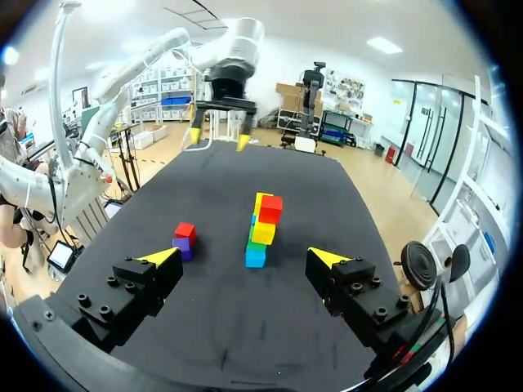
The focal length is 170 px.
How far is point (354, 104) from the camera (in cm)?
358.8
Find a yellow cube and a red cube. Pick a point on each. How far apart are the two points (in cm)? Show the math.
Yellow cube: pixel (264, 232), depth ≈ 24.3 cm
Red cube: pixel (271, 207), depth ≈ 23.6 cm
Difference across the image ≈ 3.7 cm
Depth difference = 24.3 − 23.6 = 0.7 cm
Straight-line distance = √(difference across the image² + depth difference²) = √(3.7² + 0.7²) = 3.8 cm
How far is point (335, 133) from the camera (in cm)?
370.7
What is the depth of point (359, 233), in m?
0.359
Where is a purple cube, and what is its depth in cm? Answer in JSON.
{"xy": [178, 242], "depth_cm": 27.1}
